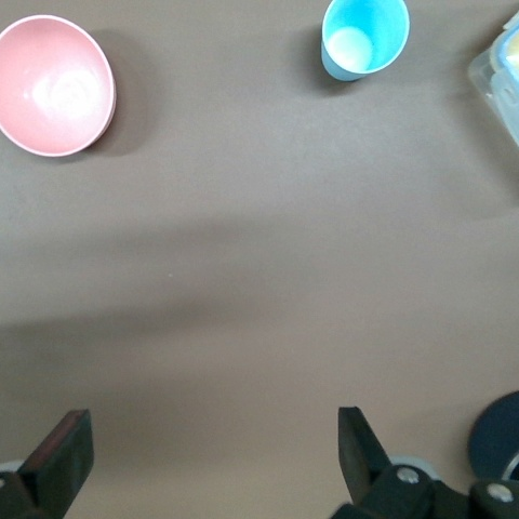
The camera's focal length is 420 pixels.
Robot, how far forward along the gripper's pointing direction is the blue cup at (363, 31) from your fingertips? 30.7 cm more.
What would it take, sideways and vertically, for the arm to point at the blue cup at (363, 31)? Correction is 13.9 cm right and 26.8 cm up.
